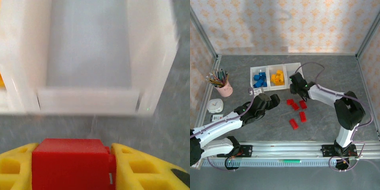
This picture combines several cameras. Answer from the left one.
What depth does the camera see the container seen at [86, 103] at? Answer in inches. Round it. Return JSON.
Answer:
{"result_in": 6}
